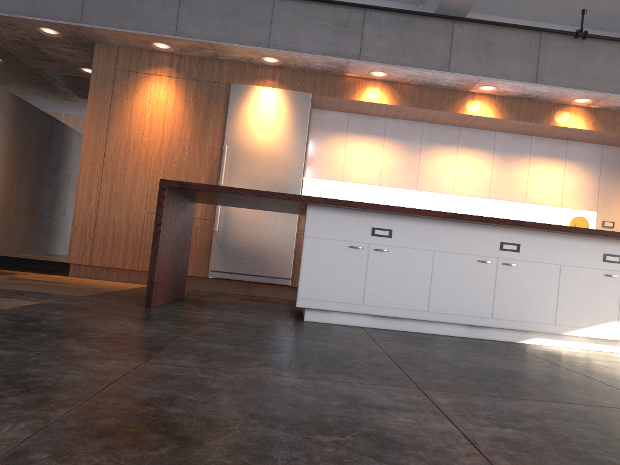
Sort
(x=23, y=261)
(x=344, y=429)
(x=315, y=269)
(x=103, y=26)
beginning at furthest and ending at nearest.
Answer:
(x=23, y=261), (x=103, y=26), (x=315, y=269), (x=344, y=429)

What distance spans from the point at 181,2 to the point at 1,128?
8.93 feet

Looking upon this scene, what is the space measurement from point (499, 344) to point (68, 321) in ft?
9.68

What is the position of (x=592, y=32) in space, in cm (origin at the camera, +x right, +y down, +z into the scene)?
(347, -283, 717)

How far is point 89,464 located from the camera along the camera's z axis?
1097 mm

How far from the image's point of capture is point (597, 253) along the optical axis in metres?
4.32

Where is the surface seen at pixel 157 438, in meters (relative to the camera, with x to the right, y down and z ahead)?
(-0.42, 0.47, 1.29)

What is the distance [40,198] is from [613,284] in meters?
7.24

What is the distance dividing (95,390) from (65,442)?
451mm

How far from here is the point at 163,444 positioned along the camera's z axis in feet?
4.10

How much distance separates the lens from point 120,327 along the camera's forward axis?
114 inches

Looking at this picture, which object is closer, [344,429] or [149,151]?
[344,429]

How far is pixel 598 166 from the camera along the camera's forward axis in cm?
711

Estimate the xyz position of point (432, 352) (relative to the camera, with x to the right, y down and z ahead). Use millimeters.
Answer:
(597, 652, 3223)

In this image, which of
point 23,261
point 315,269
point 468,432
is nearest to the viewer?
point 468,432

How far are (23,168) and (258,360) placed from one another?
6.15 meters

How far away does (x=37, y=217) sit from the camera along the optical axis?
756 centimetres

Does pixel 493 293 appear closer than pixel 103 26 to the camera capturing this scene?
Yes

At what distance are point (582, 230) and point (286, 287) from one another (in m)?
3.32

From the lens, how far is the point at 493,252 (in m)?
4.26

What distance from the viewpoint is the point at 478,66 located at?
5.98m

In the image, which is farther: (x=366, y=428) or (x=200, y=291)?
(x=200, y=291)

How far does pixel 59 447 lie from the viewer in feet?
3.83
